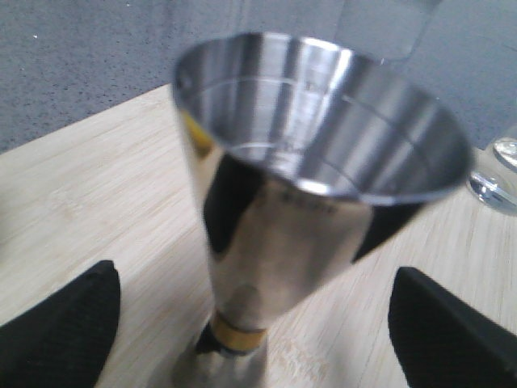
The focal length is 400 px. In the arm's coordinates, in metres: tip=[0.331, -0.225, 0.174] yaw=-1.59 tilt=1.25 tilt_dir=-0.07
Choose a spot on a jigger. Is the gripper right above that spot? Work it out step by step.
Jigger: at (317, 149)
Spot straight below the gripper: (257, 291)
Offset right in the picture ~ 0.001 m
Offset up in the picture ~ -0.002 m
Picture right, in the arm's axes = (cos(yaw), sin(yaw)) = (cos(-1.59), sin(-1.59)) = (-0.019, -1.000)
Picture up, in the arm's axes = (-sin(yaw), cos(yaw)) = (1.000, -0.019)
Move = offset right * picture right + offset up * picture up = 0.001 * (-0.019, -1.000) + (-0.002) * (1.000, -0.019) = (-0.002, -0.001) m
New position = tip + move = (0.331, -0.225) + (-0.002, -0.001) = (0.329, -0.226) m
Length of the move = sqrt((-0.002)**2 + (-0.001)**2) = 0.002 m
Lined up (within 0.02 m)? 0.002 < 0.02, so yes
